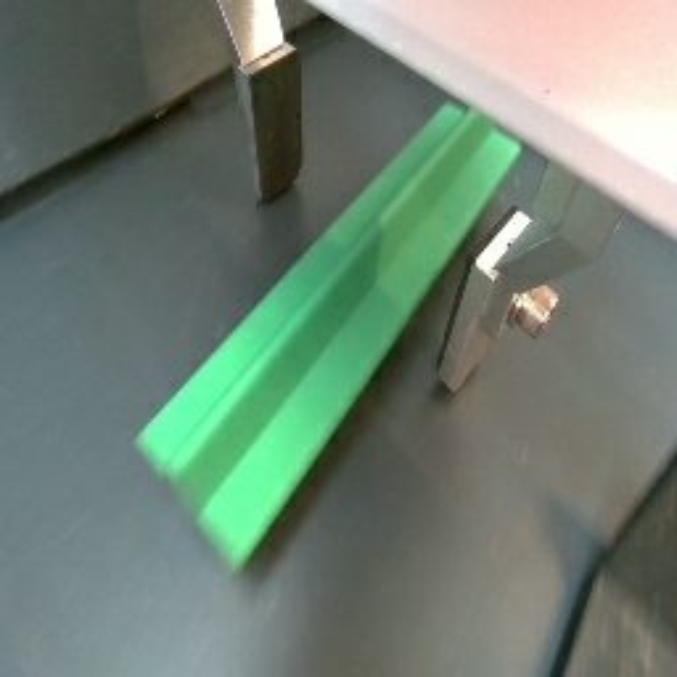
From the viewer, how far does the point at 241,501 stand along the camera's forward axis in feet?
0.299

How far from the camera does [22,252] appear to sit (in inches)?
5.89

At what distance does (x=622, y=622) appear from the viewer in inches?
3.84

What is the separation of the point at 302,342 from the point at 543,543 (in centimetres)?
7.7

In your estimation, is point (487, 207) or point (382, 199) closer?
point (382, 199)

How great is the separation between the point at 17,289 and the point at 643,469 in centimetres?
20.8

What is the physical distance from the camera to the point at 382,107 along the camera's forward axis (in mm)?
207

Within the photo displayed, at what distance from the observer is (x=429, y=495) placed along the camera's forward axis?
0.116 m

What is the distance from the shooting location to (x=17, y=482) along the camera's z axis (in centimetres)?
11.1

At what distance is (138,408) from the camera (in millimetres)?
124

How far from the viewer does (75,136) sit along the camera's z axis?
164 millimetres

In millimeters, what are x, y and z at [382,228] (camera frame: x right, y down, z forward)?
(15, -25, 121)

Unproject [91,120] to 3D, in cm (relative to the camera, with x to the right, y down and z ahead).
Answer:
(-9.7, -6.7, 16.7)

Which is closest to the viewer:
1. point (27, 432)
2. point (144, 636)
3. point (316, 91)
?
point (144, 636)

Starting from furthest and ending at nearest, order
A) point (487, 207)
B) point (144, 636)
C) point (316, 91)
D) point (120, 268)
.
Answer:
point (316, 91) > point (487, 207) > point (120, 268) > point (144, 636)

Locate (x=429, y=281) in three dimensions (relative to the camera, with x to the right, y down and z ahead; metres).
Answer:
(0.030, -0.013, 0.124)

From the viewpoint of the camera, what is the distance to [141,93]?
6.99 inches

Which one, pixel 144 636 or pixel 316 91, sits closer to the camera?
pixel 144 636

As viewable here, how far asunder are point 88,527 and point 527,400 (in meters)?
0.131

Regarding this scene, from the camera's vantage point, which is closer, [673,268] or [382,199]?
[382,199]

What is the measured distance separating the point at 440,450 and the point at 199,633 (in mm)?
74

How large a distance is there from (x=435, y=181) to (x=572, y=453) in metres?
0.077

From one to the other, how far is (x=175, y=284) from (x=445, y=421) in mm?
98
